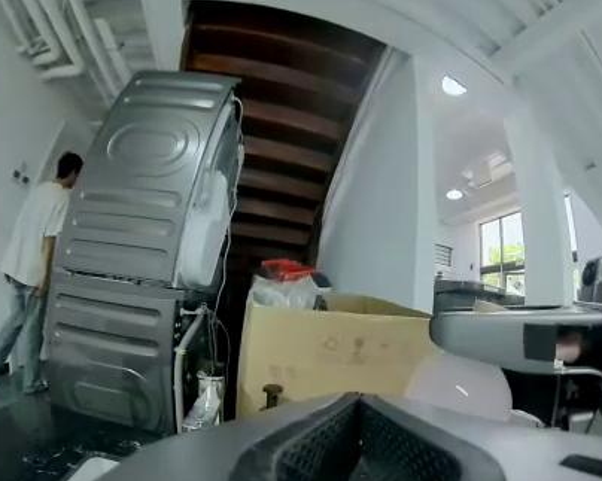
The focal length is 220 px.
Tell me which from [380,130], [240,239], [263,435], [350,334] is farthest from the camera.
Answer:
[240,239]

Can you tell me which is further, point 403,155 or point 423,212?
point 403,155

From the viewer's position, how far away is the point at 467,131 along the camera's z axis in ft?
5.643

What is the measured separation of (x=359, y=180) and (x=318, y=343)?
1447mm

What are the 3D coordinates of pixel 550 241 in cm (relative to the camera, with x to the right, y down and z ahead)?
(132.3, -6.7, 76.9)

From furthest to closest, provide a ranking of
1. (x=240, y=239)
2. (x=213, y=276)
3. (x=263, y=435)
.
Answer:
(x=240, y=239)
(x=213, y=276)
(x=263, y=435)

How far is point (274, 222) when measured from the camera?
7.630ft

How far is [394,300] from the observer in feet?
2.824

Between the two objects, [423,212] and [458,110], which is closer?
[423,212]

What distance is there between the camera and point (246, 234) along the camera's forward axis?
233.2cm

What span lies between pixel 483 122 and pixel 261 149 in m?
1.910

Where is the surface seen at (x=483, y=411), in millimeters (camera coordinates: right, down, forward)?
(111, 106, 85)

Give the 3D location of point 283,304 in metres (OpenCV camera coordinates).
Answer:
(-0.054, 0.183, 0.644)

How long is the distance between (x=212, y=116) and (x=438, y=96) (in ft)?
5.487

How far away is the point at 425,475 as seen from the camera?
0.041 meters

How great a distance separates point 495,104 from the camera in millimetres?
1189

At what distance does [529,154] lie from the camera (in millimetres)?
994

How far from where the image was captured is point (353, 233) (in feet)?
5.047

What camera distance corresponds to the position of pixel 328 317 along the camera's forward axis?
1.410ft

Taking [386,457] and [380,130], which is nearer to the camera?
[386,457]

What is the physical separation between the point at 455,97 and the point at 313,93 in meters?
1.092

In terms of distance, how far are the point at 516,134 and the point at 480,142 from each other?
2.455 ft

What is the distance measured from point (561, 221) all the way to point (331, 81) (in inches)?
68.66
